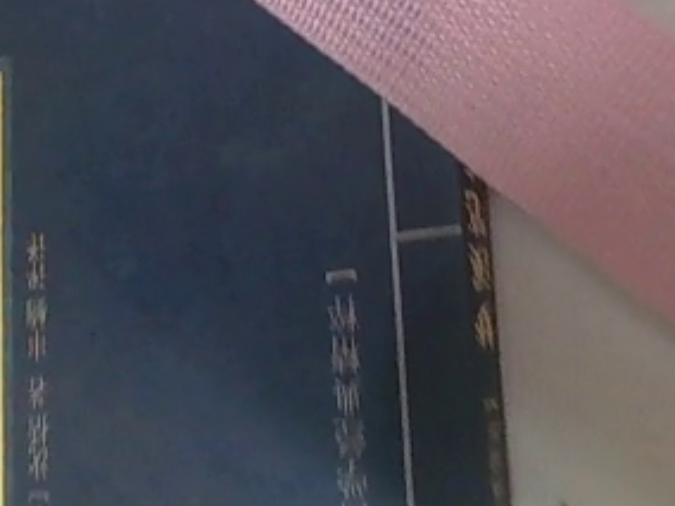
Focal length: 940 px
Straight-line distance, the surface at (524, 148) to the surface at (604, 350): 2.6 cm.
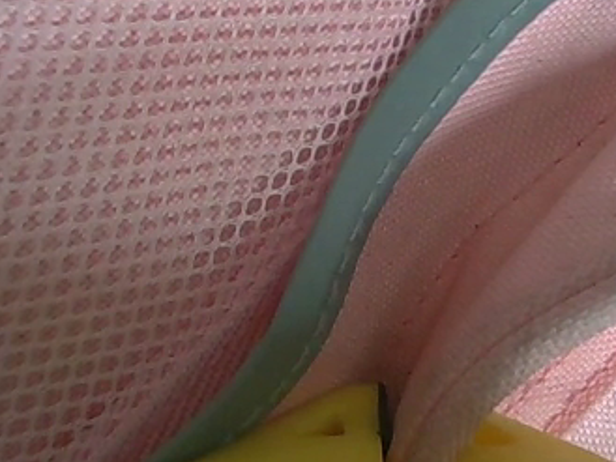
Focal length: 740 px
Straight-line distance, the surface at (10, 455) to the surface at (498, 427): 5.2 cm.
